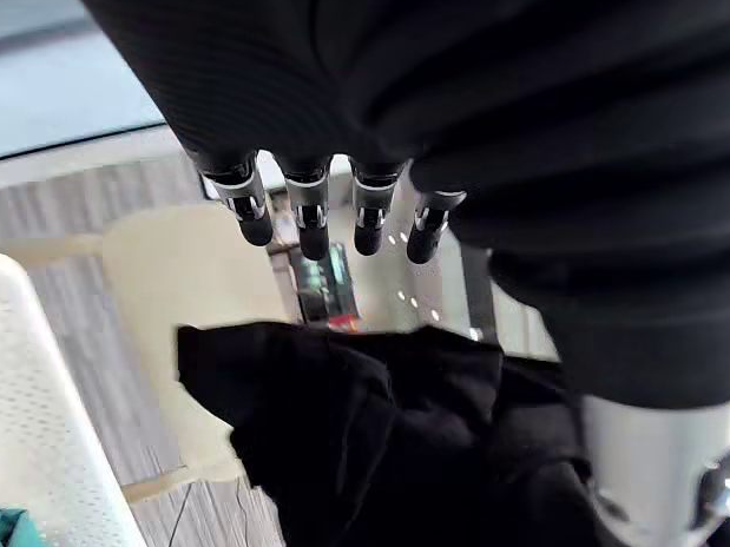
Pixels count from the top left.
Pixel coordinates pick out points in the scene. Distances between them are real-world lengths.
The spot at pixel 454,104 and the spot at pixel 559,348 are 0.06 metres apart.
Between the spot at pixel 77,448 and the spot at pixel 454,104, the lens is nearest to the spot at pixel 454,104.
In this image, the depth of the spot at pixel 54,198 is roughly 0.98 metres.
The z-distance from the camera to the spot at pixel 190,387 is 0.18 metres.
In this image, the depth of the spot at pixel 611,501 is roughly 0.10 metres.
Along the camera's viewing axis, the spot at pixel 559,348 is 0.08 metres out.
